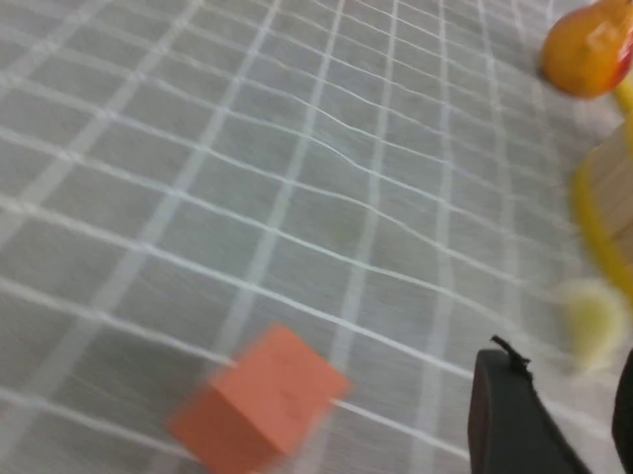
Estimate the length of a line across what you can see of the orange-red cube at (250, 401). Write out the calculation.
Real span ≈ 3.1 cm
Edges: (219, 372), (299, 446)
Span in the image = √((299 − 219)² + (446 − 372)²) = 109 px
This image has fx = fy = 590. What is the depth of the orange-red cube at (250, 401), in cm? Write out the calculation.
Distance from the camera = focal length × real span / span in the image = 590 × 3.1 / 109 = 16.8 cm
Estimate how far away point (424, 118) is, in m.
0.440
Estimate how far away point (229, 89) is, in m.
0.347
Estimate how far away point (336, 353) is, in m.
0.256
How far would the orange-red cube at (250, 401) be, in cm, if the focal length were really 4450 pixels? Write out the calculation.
Distance from the camera = focal length × real span / span in the image = 4450 × 3.1 / 109 = 126.6 cm
